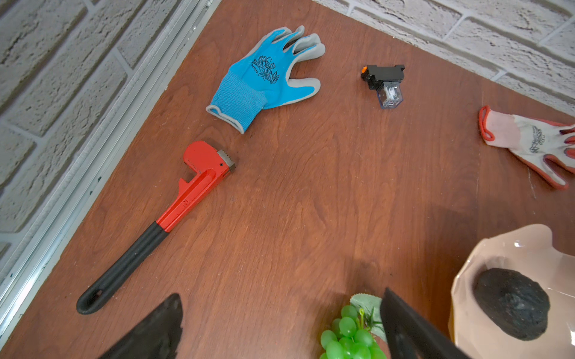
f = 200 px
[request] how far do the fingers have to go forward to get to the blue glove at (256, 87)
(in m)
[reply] about 0.279 metres
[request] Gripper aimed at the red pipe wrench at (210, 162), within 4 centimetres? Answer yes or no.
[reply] no
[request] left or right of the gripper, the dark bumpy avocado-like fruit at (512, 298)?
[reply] right
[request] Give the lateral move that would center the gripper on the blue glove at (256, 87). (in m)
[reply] 0.042 metres to the left
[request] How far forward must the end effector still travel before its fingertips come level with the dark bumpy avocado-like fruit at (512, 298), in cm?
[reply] about 8.6 centimetres
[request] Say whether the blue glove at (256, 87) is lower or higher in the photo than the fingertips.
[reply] higher
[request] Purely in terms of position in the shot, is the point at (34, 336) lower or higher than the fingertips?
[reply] lower
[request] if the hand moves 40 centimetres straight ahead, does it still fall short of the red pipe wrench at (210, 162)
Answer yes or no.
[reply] no
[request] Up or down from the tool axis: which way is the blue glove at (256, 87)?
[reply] up
